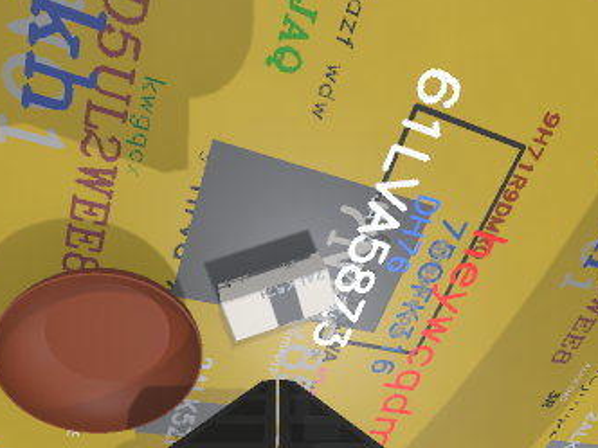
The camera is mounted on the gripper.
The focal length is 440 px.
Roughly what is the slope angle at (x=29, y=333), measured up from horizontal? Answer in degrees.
roughly 36°
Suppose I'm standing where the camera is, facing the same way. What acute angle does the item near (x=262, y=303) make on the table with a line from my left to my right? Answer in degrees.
roughly 14°
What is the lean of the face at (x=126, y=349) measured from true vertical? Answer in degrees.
roughly 90°
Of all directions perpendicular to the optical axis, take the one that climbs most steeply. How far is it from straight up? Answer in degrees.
roughly 65°
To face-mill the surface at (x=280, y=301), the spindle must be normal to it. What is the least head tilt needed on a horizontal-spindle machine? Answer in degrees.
roughly 90°
